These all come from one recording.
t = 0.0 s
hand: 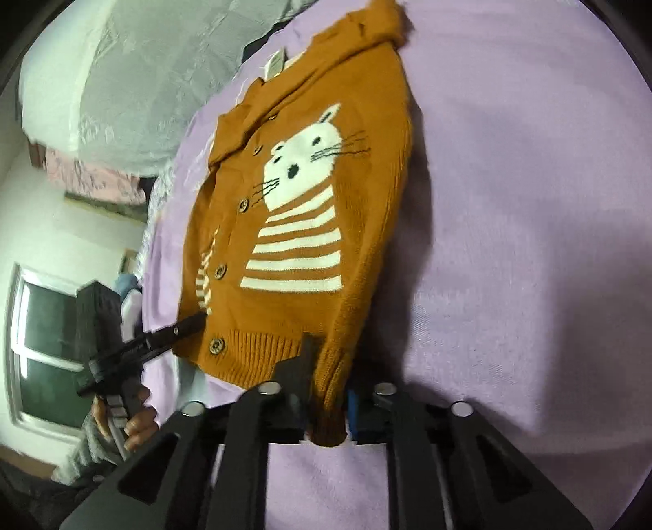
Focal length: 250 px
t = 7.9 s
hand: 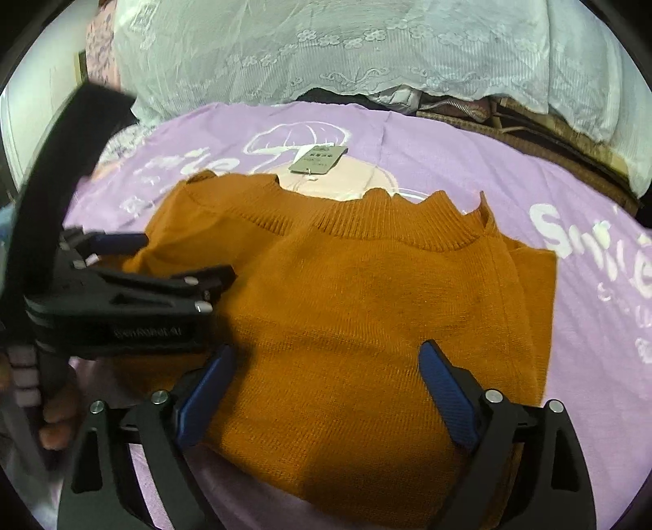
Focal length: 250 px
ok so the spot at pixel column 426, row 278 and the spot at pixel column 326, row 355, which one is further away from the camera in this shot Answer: spot at pixel column 426, row 278
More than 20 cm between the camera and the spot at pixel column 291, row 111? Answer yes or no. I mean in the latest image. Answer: Yes.
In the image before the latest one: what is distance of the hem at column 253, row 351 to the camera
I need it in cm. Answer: 14.1
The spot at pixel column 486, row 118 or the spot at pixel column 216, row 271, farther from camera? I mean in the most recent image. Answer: spot at pixel column 486, row 118
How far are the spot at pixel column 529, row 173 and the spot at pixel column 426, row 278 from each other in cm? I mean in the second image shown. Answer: 26.4
